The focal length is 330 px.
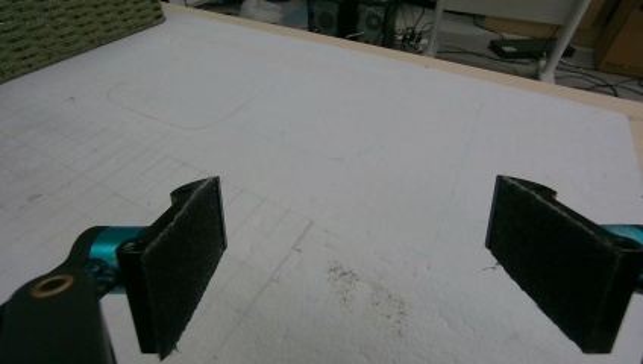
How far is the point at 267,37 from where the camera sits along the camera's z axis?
44.6 cm

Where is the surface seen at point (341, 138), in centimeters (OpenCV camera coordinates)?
(1.8, -3.6, 28.2)

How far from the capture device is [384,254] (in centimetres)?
20.0

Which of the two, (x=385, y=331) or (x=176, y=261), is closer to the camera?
(x=176, y=261)

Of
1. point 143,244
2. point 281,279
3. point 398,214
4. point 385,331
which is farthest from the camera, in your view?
point 398,214

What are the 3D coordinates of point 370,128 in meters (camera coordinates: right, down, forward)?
(0.044, -0.047, 0.294)

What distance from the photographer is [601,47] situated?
1.80 meters

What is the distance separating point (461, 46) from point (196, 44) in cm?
200.0

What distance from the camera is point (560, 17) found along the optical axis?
1.48 metres

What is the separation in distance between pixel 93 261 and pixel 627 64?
7.894ft

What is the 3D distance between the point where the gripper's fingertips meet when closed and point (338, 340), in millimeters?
89

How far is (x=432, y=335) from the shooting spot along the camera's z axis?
165mm

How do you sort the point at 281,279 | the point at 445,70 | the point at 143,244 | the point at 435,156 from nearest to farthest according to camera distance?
the point at 143,244 → the point at 281,279 → the point at 435,156 → the point at 445,70

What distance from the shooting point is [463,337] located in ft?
0.54

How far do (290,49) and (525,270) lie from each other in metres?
0.39

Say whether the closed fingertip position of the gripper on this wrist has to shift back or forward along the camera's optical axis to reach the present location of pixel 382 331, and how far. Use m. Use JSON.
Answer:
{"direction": "forward", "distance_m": 0.055}

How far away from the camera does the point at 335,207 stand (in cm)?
22.7

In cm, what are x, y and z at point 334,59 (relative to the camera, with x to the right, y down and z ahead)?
(1.6, -14.5, 39.3)

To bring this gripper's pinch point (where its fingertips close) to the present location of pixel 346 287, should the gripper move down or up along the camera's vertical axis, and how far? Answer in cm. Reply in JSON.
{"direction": "down", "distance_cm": 5.3}

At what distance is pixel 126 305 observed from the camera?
17.4cm

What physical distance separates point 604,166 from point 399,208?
175mm

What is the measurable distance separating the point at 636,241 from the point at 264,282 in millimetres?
161

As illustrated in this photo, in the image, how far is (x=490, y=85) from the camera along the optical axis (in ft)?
1.15

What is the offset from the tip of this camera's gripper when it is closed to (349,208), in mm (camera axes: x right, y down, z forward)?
(11, 12, 114)

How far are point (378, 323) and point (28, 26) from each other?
46.0 centimetres

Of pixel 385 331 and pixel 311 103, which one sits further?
pixel 311 103

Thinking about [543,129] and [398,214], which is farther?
[543,129]
